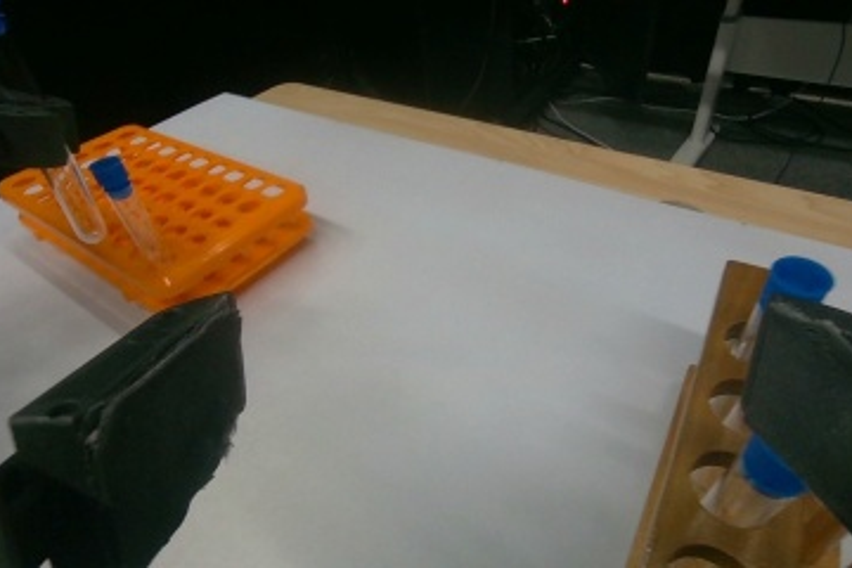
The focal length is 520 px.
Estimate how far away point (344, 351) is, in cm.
30.9
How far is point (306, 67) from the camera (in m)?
1.55
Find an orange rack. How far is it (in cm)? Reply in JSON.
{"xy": [226, 207], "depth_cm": 35.2}
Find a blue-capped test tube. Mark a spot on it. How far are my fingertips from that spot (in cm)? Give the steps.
Where the fingertips would meet: at (480, 322), depth ≈ 11.2 cm
Blue-capped test tube: at (107, 169), depth ≈ 26.4 cm
Forward = object depth − fingertip depth = 26.4 − 11.2 = 15.2 cm
Right of the fingertips ≈ -18.0 cm
Down from the fingertips ≈ -6.8 cm
Straight-line distance = √(forward² + right² + down²) = √(15.2² + (-18.0)² + (-6.8)²) = 24.5 cm
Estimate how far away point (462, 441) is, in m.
0.26
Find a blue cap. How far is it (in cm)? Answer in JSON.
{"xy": [801, 278], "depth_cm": 14.8}
